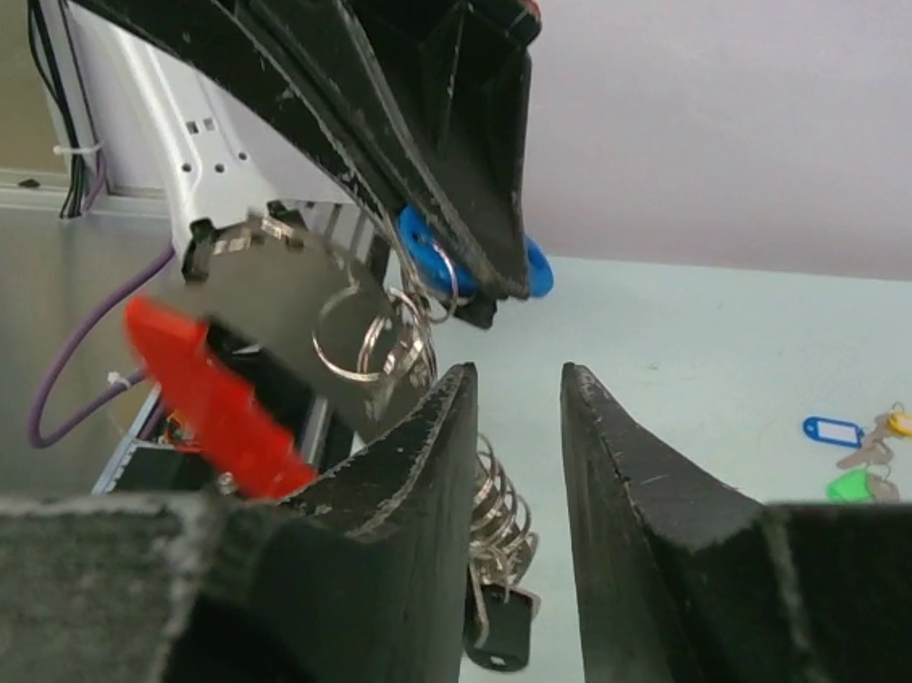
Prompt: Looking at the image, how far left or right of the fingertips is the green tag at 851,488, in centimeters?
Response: From here, 24.2 centimeters to the right.

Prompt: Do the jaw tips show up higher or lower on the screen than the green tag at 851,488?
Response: In the photo, the jaw tips appear higher than the green tag at 851,488.

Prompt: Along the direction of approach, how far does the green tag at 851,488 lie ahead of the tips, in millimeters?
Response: Something like 132 millimeters.

